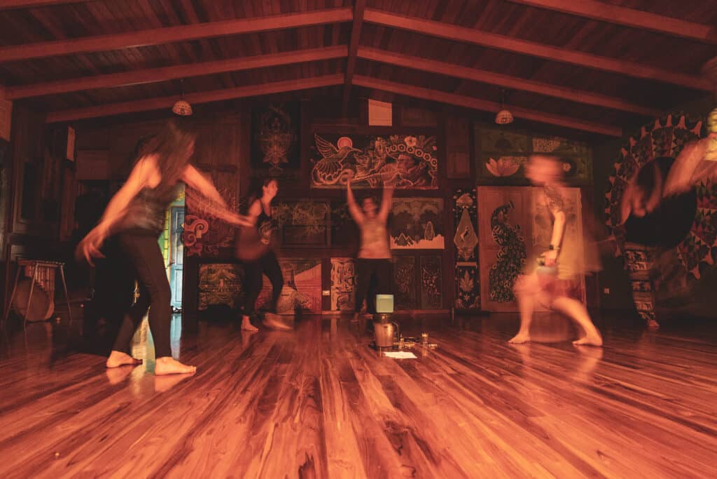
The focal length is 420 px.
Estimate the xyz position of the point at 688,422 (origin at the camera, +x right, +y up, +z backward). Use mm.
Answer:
(1153, -638, -1481)

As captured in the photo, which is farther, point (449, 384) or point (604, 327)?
point (604, 327)

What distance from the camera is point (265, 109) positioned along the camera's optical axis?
26.5 ft

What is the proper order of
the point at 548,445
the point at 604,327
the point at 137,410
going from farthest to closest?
1. the point at 604,327
2. the point at 137,410
3. the point at 548,445

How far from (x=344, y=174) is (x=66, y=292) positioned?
479cm

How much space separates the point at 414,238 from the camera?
26.3 ft

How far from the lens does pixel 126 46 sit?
550 cm

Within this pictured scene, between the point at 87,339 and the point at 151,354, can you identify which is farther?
the point at 87,339

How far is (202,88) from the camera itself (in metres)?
7.30

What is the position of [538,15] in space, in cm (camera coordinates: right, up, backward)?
(231, 287, -543)

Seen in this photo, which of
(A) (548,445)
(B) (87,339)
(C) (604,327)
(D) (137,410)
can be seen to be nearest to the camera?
(A) (548,445)

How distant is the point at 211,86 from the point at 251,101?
84 centimetres

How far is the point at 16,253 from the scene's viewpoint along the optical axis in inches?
248

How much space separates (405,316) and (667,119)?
4.65 metres

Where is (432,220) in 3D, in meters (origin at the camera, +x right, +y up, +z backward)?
(1.41, 0.36, -8.08)

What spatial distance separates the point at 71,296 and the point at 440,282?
20.0 ft

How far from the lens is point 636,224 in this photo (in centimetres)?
592

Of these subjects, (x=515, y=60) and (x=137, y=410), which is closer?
(x=137, y=410)

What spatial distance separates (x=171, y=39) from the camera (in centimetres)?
558

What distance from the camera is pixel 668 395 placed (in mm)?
1845

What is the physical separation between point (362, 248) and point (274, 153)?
3735 millimetres

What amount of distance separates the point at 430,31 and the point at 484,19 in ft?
2.37

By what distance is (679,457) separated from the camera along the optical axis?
1.17 meters
